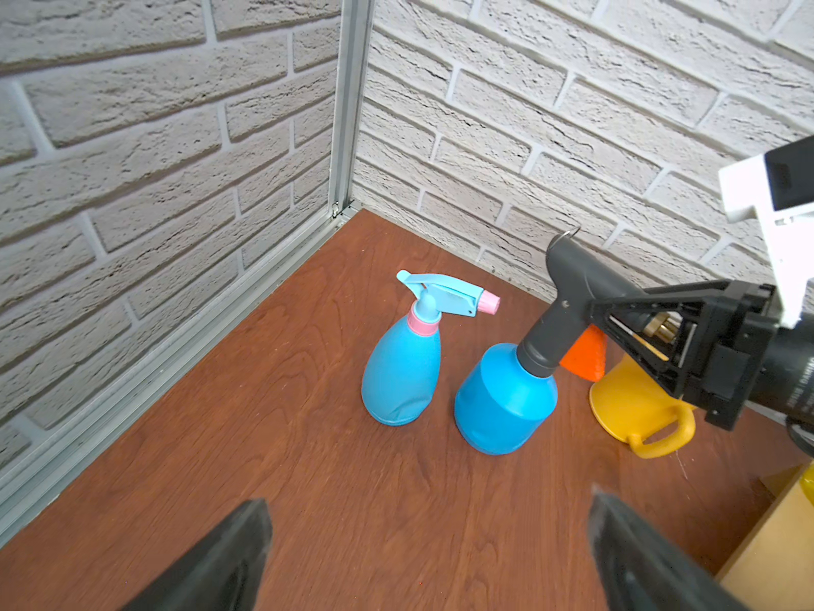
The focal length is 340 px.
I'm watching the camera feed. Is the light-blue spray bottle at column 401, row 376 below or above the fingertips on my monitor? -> above
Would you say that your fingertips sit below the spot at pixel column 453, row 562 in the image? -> no
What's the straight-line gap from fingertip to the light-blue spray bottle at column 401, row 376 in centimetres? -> 24.8 cm
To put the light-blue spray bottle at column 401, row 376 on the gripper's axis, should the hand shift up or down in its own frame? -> down
